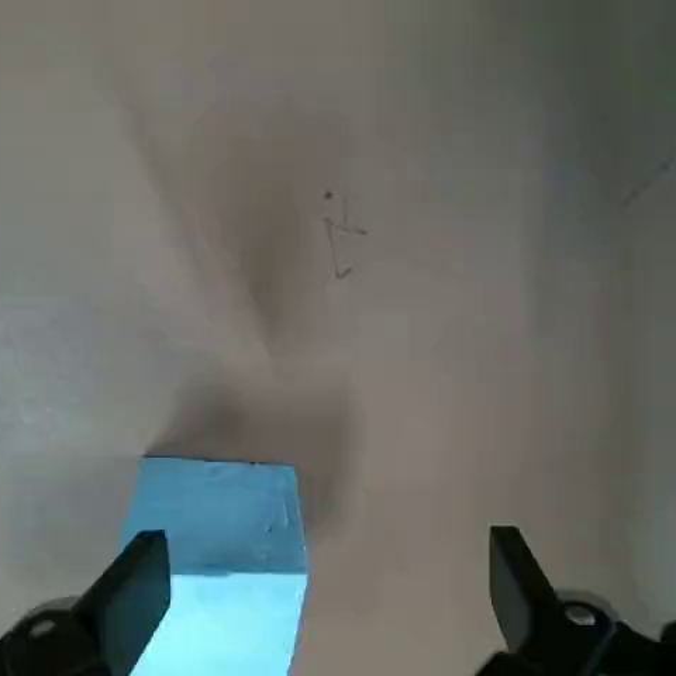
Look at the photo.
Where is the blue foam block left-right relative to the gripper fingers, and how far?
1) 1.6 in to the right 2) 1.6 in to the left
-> 2
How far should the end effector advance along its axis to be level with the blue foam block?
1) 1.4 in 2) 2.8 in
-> 1
